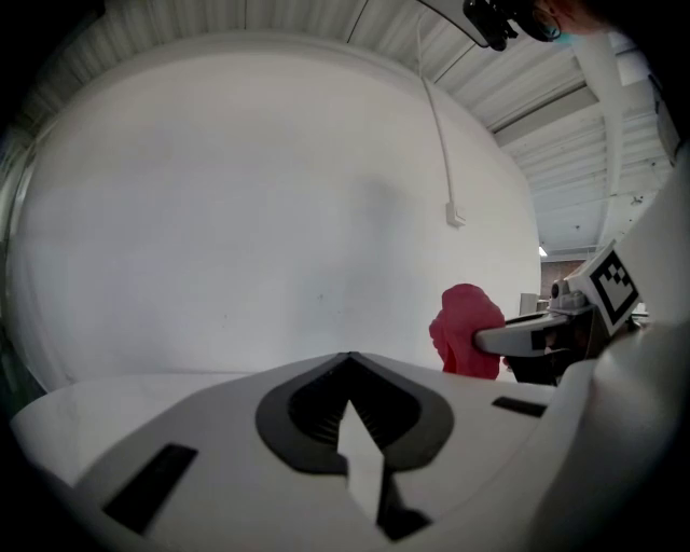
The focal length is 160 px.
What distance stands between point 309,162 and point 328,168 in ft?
0.172

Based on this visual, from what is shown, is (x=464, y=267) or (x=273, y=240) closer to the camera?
(x=273, y=240)

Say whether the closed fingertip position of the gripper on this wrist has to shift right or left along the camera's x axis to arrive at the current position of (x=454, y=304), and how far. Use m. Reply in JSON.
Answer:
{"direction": "right", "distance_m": 0.129}

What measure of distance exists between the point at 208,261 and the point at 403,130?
0.767m

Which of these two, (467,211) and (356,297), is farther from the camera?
(467,211)

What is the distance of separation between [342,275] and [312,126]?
0.450m

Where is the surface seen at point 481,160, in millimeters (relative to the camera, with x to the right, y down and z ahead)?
(787, -683, 661)

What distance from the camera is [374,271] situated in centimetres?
45.2

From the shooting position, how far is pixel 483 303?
0.162 metres

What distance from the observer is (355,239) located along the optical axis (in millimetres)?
430

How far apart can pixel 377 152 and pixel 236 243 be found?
49.2 cm

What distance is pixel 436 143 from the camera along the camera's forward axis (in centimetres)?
53.2

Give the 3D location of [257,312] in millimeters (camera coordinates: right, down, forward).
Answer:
(-213, 84, 356)

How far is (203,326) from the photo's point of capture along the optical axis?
30.8cm

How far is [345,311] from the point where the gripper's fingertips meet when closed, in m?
0.320

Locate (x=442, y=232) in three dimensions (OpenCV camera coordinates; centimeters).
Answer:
(35.0, -16.3, 53.3)

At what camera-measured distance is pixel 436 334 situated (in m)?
0.179

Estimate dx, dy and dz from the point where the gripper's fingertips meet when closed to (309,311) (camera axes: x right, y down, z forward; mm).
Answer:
(-100, 33, 288)

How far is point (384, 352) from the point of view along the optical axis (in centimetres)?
46.5

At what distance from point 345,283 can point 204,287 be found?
35.1cm

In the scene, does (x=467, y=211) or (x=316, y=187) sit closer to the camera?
(x=316, y=187)

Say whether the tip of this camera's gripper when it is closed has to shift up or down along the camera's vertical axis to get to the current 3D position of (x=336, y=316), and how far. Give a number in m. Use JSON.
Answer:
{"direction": "down", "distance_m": 0.051}

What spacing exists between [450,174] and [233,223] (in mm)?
801

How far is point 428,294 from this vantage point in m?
0.513

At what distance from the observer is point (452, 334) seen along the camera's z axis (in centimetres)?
15.9
